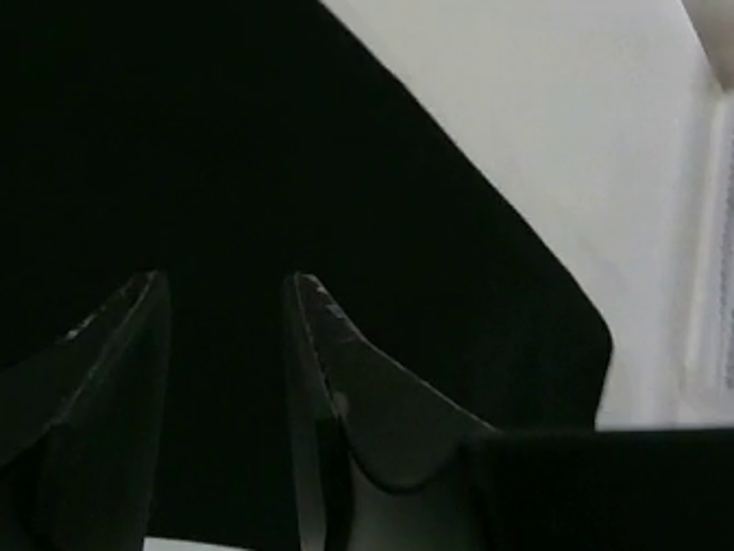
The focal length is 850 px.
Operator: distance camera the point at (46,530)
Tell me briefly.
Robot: Somewhere near 6.7 centimeters.
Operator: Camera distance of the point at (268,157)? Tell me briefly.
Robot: Estimated at 27.5 centimeters.
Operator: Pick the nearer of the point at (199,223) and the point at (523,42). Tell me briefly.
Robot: the point at (199,223)
